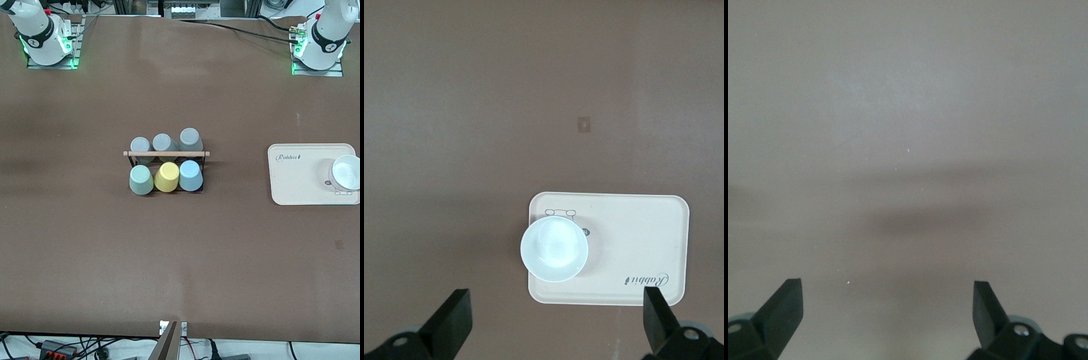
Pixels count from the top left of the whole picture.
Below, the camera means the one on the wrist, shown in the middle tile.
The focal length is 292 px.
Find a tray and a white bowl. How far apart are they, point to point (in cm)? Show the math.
Tray: at (649, 233), depth ≈ 56.3 cm
White bowl: at (554, 250), depth ≈ 55.1 cm
Gap across the image ≈ 18.7 cm
Depth gap = 56.3 - 55.1 = 1.2 cm
Straight-line distance = sqrt(gap across the image^2 + depth gap^2) = sqrt(18.7^2 + 1.2^2) = 18.7 cm
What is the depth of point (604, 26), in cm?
53.4
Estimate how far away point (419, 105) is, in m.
0.55
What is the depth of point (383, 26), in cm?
53.7
